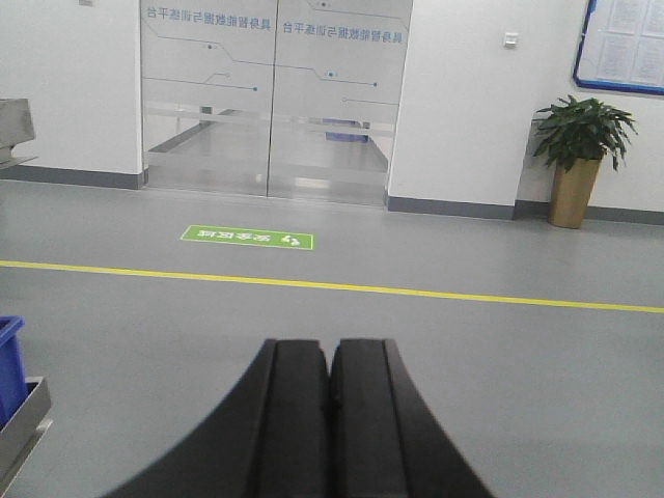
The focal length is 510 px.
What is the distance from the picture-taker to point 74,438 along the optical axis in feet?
4.46

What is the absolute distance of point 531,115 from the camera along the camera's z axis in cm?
365.0

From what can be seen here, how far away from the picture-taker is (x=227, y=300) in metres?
2.19

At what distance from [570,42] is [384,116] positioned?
1.46 m

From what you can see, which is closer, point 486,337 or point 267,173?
point 486,337

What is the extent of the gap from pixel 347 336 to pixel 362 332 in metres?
0.09

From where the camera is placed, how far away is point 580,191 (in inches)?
146.51

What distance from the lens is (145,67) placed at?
140.57 inches

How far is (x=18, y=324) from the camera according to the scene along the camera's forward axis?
90.3cm

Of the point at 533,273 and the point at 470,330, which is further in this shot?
the point at 533,273

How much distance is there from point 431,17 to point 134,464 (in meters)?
3.19

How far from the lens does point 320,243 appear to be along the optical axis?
2.98 metres

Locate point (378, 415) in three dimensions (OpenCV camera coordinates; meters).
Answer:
(0.010, 0.036, 0.099)

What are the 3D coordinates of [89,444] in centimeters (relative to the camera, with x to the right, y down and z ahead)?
(-61.7, 57.1, 134.4)

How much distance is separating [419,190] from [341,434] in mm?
3767

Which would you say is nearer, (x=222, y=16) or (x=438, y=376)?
(x=438, y=376)

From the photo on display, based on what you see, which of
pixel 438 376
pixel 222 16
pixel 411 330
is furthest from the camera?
pixel 222 16

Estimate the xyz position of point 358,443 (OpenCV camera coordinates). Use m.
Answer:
(0.006, 0.039, 0.091)

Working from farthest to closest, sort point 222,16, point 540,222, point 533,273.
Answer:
point 540,222 > point 222,16 > point 533,273

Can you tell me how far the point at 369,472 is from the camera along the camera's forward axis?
8.5 centimetres

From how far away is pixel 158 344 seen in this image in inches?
71.76

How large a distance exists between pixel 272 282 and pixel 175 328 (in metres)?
0.58

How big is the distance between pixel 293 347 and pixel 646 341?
2522 millimetres
